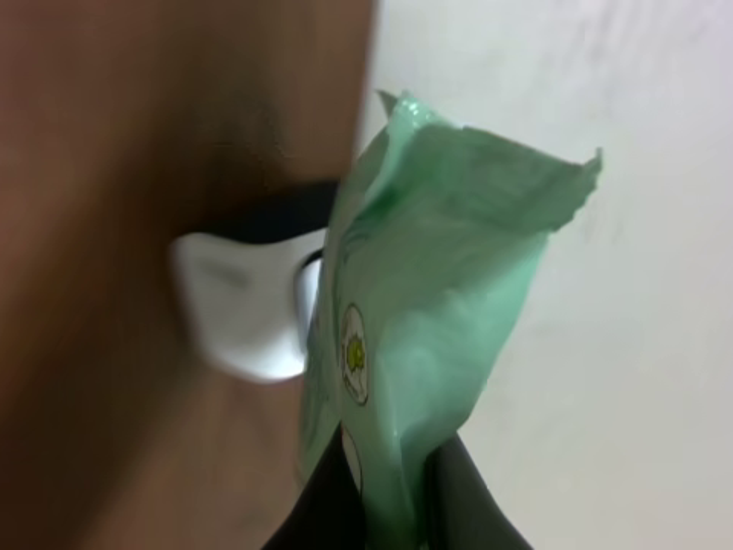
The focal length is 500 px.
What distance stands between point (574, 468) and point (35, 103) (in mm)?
358

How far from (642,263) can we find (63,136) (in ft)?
0.950

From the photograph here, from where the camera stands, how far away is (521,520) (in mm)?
365

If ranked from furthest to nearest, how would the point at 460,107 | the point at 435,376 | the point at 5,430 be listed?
the point at 460,107, the point at 5,430, the point at 435,376

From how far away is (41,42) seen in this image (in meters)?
0.181

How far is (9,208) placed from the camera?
0.193m

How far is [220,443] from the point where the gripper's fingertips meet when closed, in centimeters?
29.2

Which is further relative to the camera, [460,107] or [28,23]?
[460,107]

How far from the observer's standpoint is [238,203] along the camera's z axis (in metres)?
0.287

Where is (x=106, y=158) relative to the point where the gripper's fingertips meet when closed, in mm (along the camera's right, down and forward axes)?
(-115, -85, 120)

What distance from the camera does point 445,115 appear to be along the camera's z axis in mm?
310

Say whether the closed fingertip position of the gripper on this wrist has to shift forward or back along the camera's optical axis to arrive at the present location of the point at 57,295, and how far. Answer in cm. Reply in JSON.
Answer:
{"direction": "forward", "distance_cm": 12.5}

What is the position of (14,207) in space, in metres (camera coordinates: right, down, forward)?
(-0.135, -0.026, 0.194)

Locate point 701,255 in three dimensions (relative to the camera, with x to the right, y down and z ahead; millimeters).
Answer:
(179, -10, 255)

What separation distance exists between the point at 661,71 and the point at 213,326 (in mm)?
269

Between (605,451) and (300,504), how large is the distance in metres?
0.312

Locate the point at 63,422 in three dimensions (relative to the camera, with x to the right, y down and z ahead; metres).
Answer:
(-0.147, 0.072, 0.245)

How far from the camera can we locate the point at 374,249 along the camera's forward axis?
8.0 centimetres

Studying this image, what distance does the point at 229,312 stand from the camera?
10.12 inches

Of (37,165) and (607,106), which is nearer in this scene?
(37,165)

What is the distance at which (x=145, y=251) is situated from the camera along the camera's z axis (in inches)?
9.76

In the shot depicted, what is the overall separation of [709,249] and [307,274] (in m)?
0.210

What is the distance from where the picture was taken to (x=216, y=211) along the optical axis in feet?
0.902

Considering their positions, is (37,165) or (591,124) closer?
(37,165)

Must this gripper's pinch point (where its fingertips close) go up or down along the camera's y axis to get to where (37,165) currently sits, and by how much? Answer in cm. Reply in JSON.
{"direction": "up", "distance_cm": 7.7}

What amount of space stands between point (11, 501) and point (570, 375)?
31.1 cm

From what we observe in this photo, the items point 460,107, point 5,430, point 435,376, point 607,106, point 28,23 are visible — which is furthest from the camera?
point 460,107
